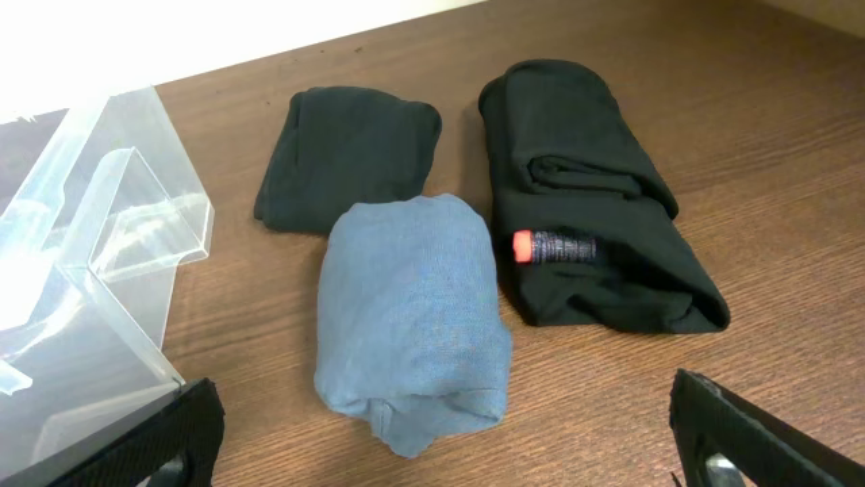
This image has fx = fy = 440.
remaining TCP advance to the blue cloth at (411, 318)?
8.8 cm
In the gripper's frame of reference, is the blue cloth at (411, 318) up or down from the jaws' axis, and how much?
3.8 cm down
